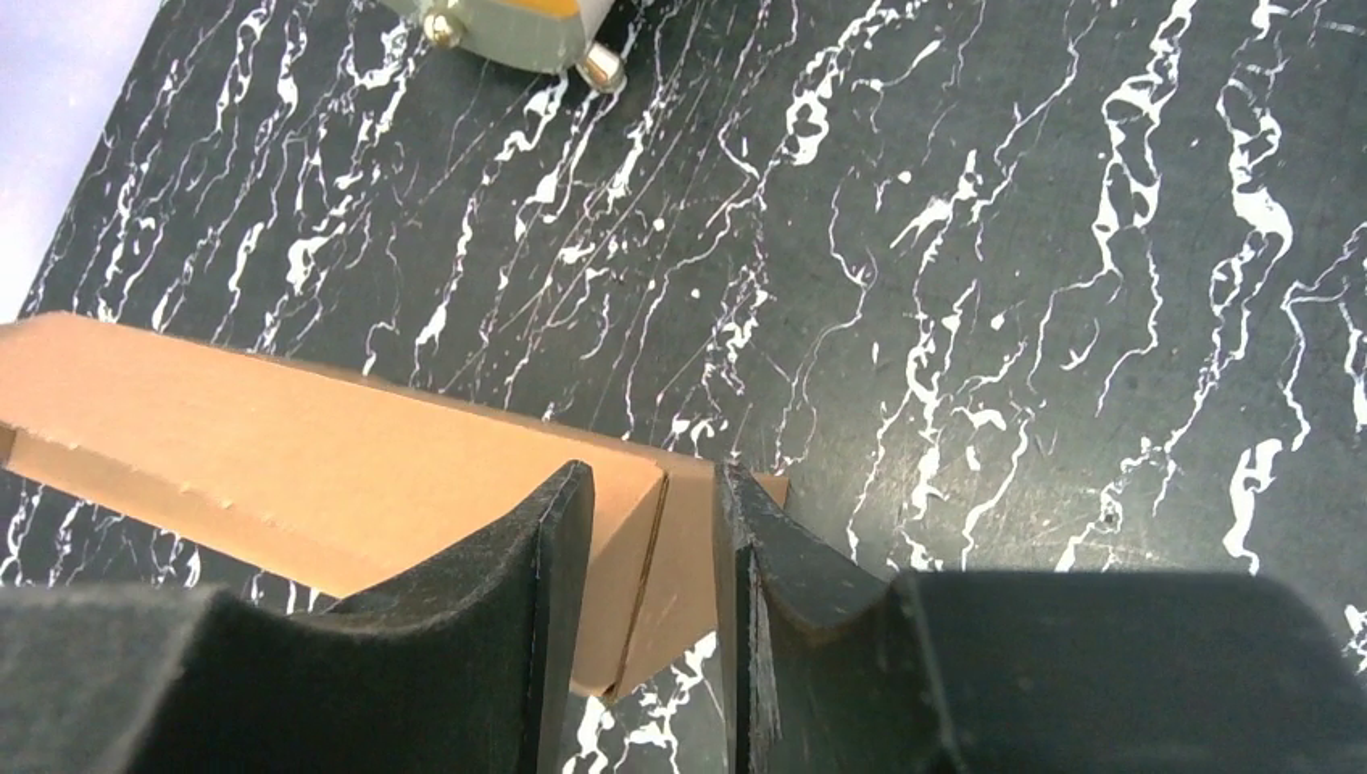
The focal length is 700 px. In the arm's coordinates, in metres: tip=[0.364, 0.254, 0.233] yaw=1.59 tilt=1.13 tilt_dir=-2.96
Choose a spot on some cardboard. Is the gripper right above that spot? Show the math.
Cardboard: pixel (324, 471)
Going straight down, the gripper lands at: (801, 523)
Error right in the picture ≈ -0.108 m
Error up in the picture ≈ 0.008 m
Picture right, in the arm's axes = (cos(yaw), sin(yaw)) = (cos(1.59), sin(1.59)) = (-0.019, 1.000)
Picture up, in the arm's axes = (-sin(yaw), cos(yaw)) = (-1.000, -0.019)
Move = error right * picture right + error up * picture up = -0.108 * (-0.019, 1.000) + 0.008 * (-1.000, -0.019) = (-0.006, -0.108) m
Target = tip + move = (0.364, 0.254) + (-0.006, -0.108) = (0.358, 0.146) m
Length of the move = sqrt((-0.006)^2 + (-0.108)^2) = 0.108 m
Lined up (within 0.02 m)? 0.108 >= 0.02, so no
